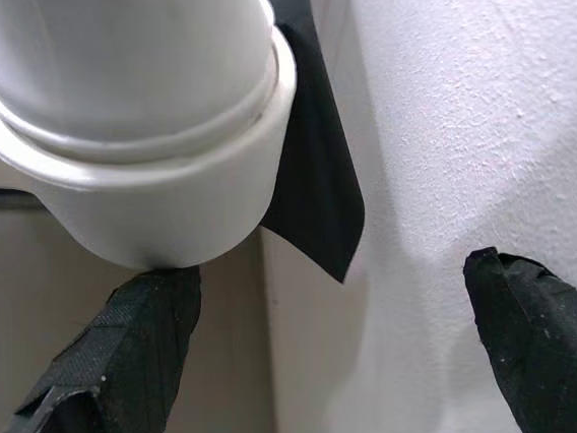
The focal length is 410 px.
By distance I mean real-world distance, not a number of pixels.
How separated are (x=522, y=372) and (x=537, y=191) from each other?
4.6 centimetres

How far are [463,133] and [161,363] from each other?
0.106 metres

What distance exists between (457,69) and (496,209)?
45 mm

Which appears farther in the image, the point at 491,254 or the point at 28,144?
the point at 491,254

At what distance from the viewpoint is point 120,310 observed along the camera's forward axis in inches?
2.80

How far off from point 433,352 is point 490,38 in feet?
0.357

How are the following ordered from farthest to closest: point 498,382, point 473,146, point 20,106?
1. point 473,146
2. point 498,382
3. point 20,106

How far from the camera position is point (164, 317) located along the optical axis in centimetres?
7.8

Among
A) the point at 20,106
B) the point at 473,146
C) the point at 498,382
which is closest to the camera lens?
the point at 20,106

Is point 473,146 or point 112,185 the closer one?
point 112,185

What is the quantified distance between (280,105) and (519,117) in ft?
0.225

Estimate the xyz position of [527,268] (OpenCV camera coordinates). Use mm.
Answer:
(49, 11, 82)

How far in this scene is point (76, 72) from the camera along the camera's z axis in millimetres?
54

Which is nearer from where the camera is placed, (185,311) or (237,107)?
(237,107)

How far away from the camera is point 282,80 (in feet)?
0.230

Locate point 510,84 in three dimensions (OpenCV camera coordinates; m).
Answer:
(0.057, -0.034, 0.104)

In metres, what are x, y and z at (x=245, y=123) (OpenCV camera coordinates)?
(-0.007, -0.014, 0.064)

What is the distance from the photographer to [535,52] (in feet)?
0.313

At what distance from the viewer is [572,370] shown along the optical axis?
0.207 feet

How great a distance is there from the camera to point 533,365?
0.071m

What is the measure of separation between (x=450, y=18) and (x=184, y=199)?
0.354ft

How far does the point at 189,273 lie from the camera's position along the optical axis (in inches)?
3.71

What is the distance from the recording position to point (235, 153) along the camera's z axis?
63 mm
